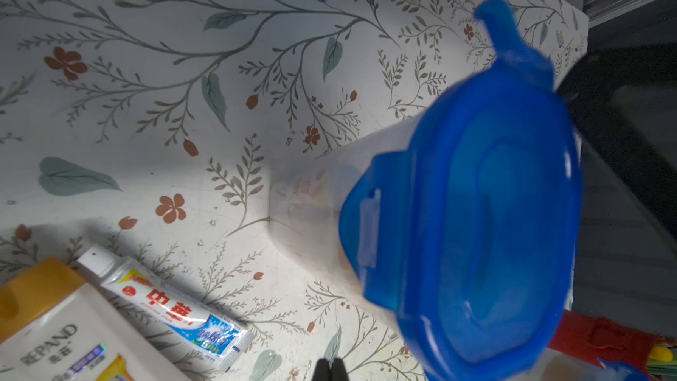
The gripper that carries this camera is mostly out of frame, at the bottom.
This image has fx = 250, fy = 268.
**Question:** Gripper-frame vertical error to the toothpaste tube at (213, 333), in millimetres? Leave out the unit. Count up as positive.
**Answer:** -44

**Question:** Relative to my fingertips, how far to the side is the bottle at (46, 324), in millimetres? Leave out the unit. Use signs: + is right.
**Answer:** -128

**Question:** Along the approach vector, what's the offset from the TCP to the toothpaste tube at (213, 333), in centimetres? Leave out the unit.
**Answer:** 5.6

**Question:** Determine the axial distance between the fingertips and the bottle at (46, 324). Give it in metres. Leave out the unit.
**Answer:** 0.022

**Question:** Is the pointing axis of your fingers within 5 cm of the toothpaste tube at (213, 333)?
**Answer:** Nope

